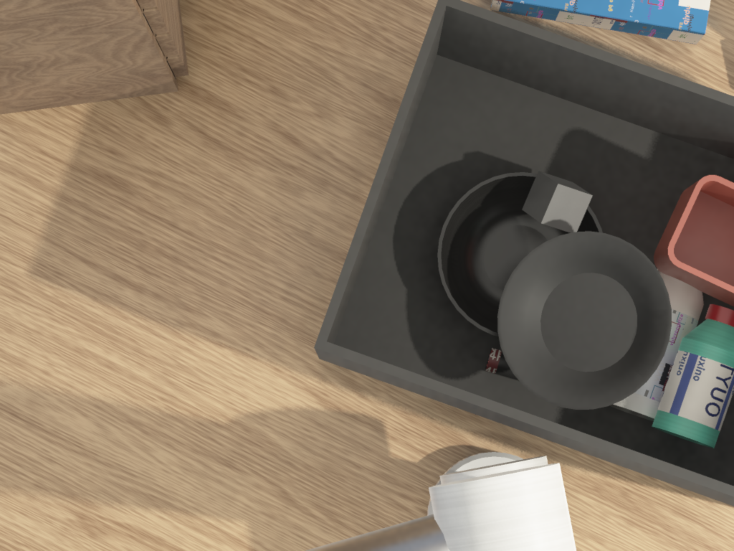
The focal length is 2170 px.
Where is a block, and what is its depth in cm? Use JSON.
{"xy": [557, 202], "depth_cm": 185.7}
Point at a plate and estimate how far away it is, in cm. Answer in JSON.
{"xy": [584, 320], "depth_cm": 183.8}
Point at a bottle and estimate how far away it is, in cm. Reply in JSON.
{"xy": [700, 381], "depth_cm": 183.6}
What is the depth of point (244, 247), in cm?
193.8
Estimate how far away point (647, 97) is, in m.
1.812
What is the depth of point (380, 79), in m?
1.951
